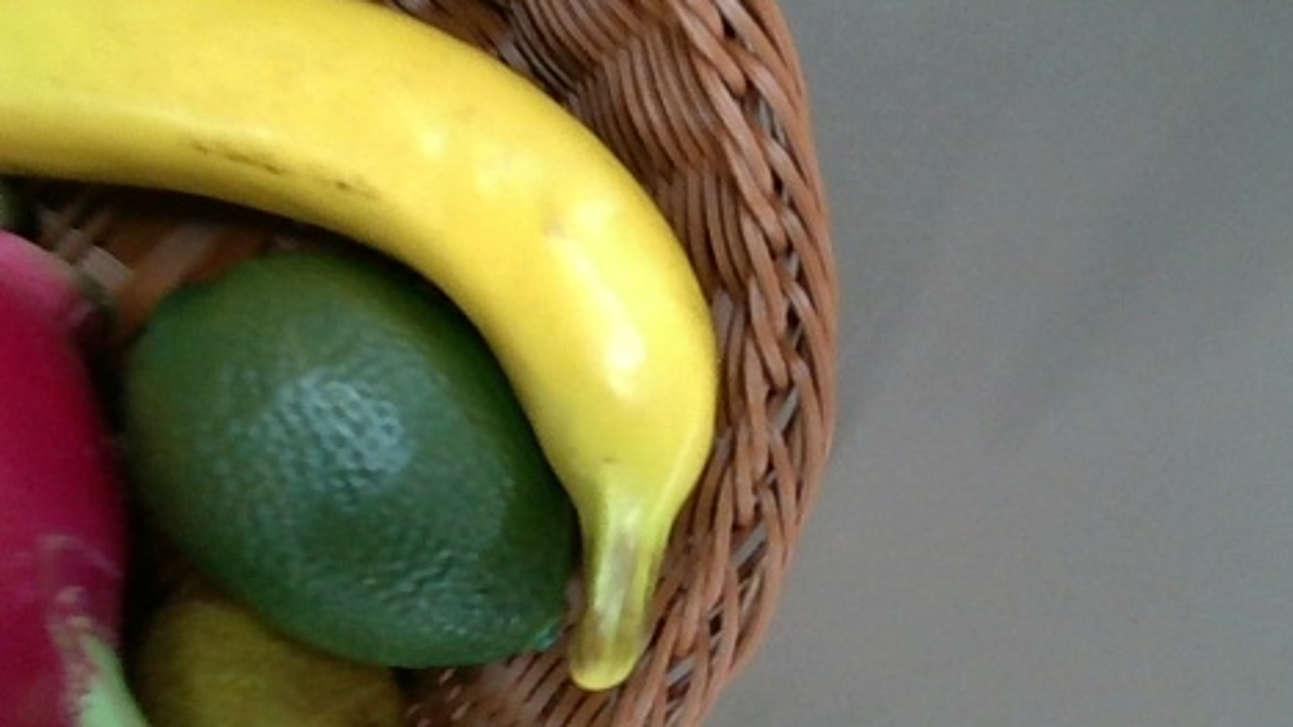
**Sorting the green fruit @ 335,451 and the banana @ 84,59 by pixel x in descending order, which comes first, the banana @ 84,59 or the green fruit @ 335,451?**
The green fruit

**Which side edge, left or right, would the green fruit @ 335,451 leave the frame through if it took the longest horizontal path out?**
Right

